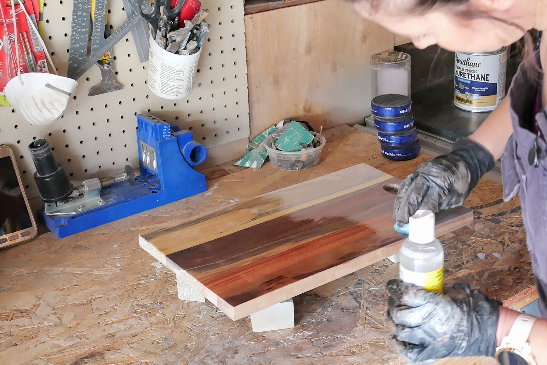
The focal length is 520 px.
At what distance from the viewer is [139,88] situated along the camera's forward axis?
4.35 feet

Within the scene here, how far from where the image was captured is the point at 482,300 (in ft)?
2.37

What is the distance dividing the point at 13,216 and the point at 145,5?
1.82 feet

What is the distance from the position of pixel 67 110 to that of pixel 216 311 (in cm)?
63

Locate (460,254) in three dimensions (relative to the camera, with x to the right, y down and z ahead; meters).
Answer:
(0.38, 0.14, 1.05)

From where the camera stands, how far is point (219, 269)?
892 millimetres

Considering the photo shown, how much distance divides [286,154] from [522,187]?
0.77m

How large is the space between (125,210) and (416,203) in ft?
2.27

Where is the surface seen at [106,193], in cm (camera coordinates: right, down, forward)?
(-41, 3, 129)

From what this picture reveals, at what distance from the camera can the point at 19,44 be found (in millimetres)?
1125

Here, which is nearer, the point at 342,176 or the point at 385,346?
the point at 385,346

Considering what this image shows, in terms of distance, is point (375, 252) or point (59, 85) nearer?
point (375, 252)

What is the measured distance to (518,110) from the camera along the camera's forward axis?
733mm

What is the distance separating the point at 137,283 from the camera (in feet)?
3.38

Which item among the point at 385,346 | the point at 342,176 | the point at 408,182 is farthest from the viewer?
the point at 342,176

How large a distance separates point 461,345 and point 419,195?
322 mm

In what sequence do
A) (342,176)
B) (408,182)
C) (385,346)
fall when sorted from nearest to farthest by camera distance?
(385,346)
(408,182)
(342,176)

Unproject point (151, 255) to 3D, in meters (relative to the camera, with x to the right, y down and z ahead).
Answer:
(-0.26, 0.15, 1.10)

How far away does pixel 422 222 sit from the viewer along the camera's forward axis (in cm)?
66

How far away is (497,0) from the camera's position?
575mm

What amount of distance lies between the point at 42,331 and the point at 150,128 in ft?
1.80

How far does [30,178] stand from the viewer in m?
1.23

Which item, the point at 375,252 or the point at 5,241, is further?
the point at 5,241
